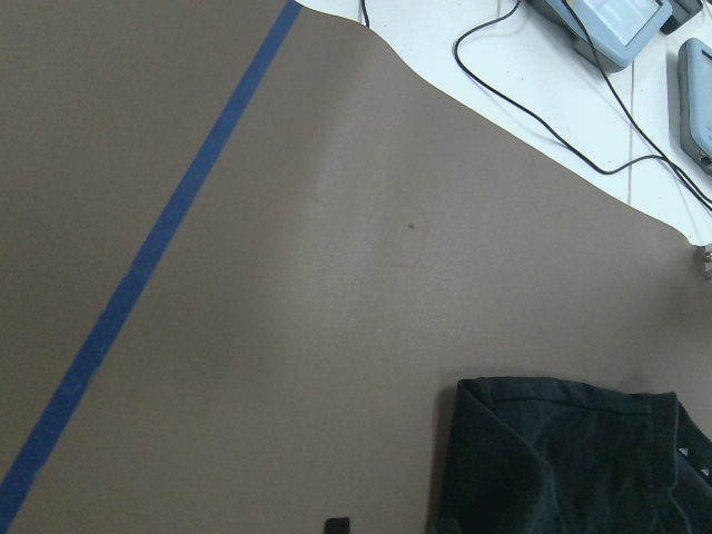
Measured from the camera, pixel (125, 128) is 25.7 centimeters away.
Measured from the camera, pixel (565, 359) is 32.2 centimeters away.
Measured from the camera, pixel (641, 432) is 31.7 centimeters away.
Measured from the camera, pixel (313, 189) is 29.0 centimeters away.
